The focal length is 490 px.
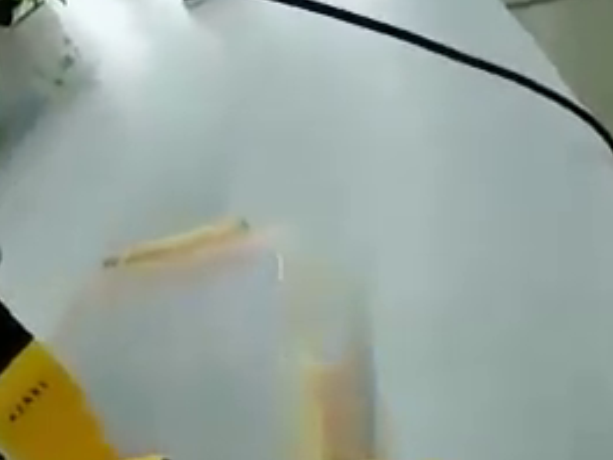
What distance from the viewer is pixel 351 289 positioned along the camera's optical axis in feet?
0.74

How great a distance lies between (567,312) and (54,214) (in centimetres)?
38.1

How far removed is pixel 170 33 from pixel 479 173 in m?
0.44

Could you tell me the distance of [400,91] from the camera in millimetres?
305

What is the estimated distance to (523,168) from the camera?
23.2 centimetres

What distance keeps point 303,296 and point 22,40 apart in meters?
0.50

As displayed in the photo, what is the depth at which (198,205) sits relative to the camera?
1.010 feet

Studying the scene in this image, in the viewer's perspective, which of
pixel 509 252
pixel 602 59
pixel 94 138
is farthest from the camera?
pixel 602 59

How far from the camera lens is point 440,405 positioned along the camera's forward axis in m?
0.18

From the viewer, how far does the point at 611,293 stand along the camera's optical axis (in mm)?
175

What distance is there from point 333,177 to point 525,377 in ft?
0.51

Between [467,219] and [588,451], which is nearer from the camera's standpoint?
[588,451]

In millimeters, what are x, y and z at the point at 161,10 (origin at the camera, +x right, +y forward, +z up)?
(-198, 619, 309)

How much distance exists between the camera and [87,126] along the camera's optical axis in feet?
1.52

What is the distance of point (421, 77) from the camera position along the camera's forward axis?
1.004 feet

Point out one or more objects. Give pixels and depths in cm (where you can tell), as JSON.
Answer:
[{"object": "white table", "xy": [460, 242], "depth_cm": 22.0}, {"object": "clear container", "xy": [214, 433]}]

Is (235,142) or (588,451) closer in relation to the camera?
(588,451)

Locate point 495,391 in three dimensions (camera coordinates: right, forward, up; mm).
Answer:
(74, 172, -61)
